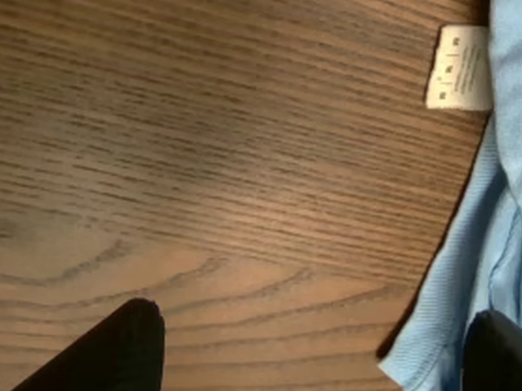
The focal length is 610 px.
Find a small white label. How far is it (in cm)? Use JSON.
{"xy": [459, 81], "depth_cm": 18.6}
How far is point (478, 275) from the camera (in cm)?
20.4
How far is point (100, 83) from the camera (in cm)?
17.0
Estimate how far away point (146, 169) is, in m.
0.184
